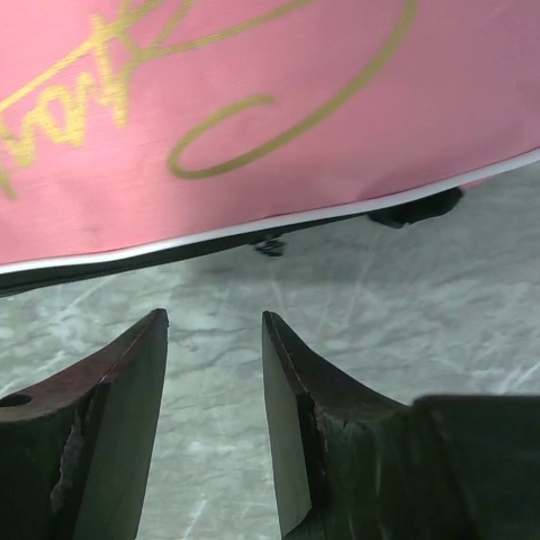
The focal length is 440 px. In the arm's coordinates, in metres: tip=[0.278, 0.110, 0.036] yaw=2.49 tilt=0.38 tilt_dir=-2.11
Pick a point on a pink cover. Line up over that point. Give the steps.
Pink cover: at (47, 132)
Spot straight below the gripper: (218, 283)
Gap right in the picture ≈ -0.041 m
Gap up in the picture ≈ 0.065 m
Picture right, in the arm's axes = (cos(yaw), sin(yaw)) = (cos(2.49), sin(2.49)) = (-0.795, 0.606)
Picture up, in the arm's axes = (-sin(yaw), cos(yaw)) = (-0.606, -0.795)
Move = gap right × picture right + gap up × picture up = -0.041 × (-0.795, 0.606) + 0.065 × (-0.606, -0.795) = (-0.007, -0.077) m
Target = tip + move = (0.278, 0.110) + (-0.007, -0.077) = (0.271, 0.033) m
Distance to move = √((-0.007)² + (-0.077)²) = 0.077 m
Already lined up (within 0.02 m)? 0.077 ≥ 0.02, so no
